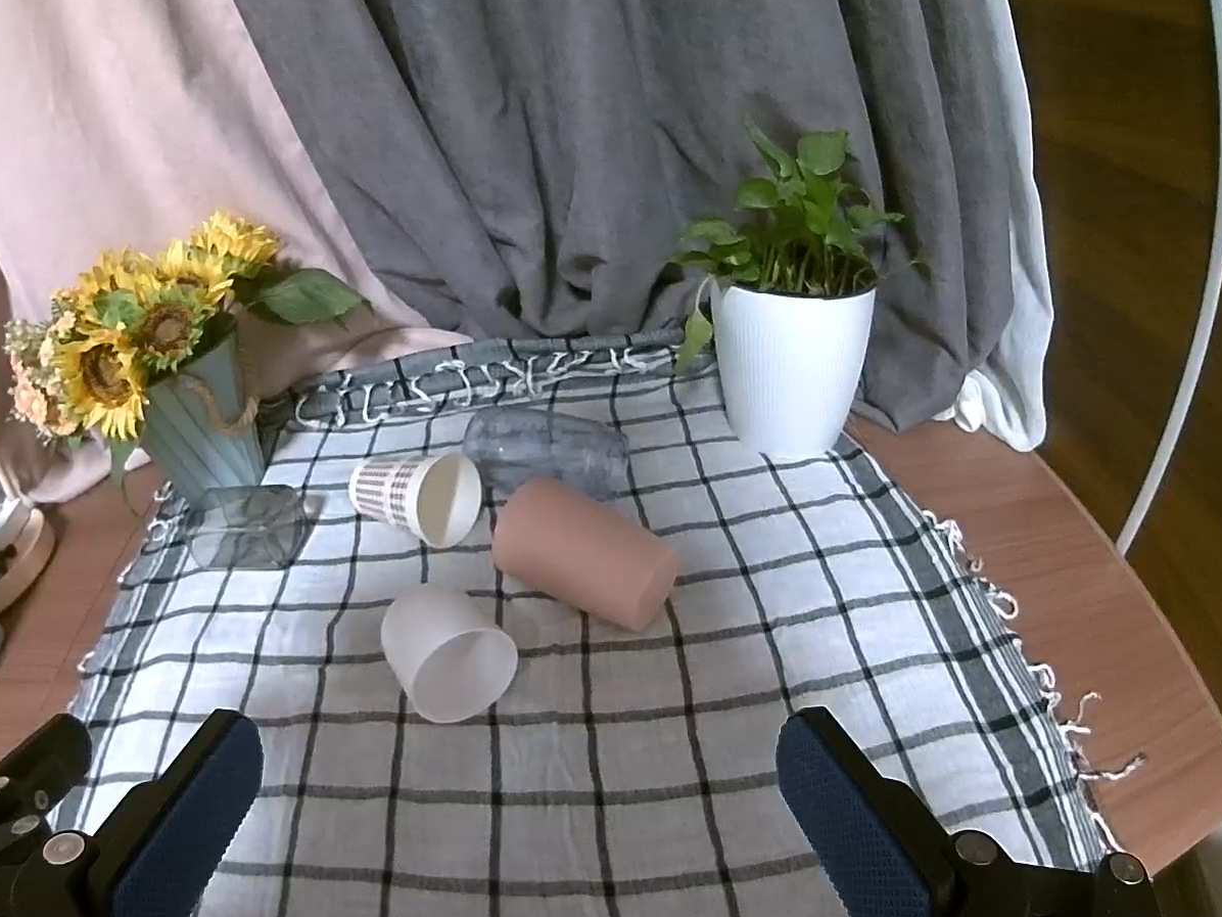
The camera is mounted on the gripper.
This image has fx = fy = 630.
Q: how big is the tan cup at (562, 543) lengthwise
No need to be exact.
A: 116 mm.
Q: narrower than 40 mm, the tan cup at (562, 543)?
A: No.
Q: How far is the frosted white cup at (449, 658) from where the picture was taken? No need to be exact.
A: 338 mm.
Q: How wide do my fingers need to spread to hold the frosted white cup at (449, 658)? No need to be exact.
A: 82 mm.
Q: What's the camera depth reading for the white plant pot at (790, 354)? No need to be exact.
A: 429 mm.
